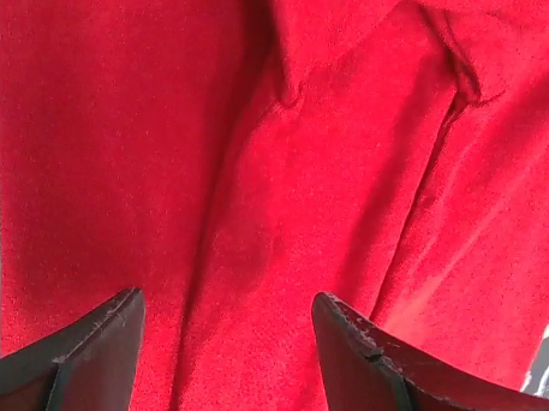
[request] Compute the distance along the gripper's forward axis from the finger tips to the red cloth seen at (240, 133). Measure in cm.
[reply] 3.7
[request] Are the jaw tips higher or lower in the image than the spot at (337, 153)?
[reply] lower
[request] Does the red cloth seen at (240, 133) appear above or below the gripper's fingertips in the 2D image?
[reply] above
